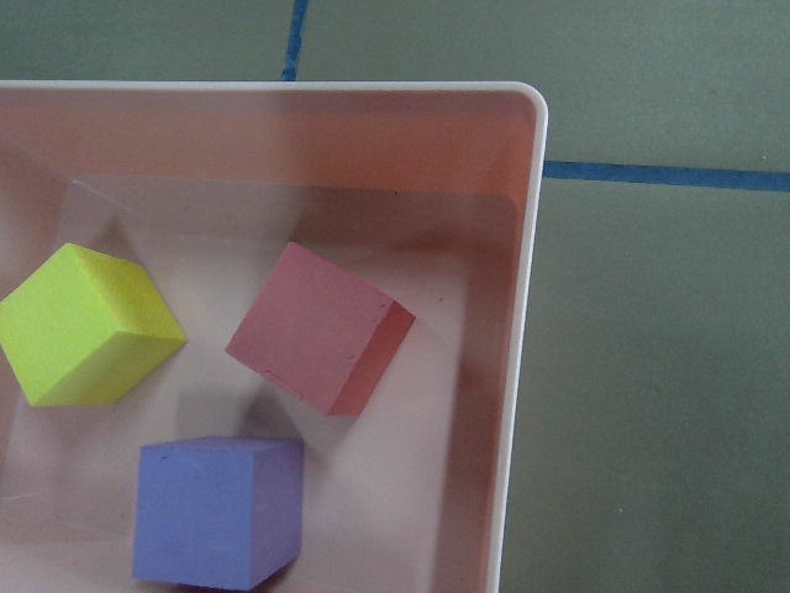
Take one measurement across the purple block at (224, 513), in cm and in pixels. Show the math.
Actual size ≈ 8.1 cm
Opposite edges: (137, 511), (300, 516)
Apparent size = √((300 − 137)² + (516 − 511)²) = 163 px
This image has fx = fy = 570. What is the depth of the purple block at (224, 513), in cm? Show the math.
Distance = focal length × actual size ÷ apparent size = 570 × 8.1 ÷ 163 = 28.3 cm
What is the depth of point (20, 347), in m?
0.302
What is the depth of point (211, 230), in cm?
35.7
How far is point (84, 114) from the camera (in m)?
0.298
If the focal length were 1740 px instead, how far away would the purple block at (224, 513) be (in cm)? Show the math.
Distance = focal length × actual size ÷ apparent size = 1740 × 8.1 ÷ 163 = 86.5 cm
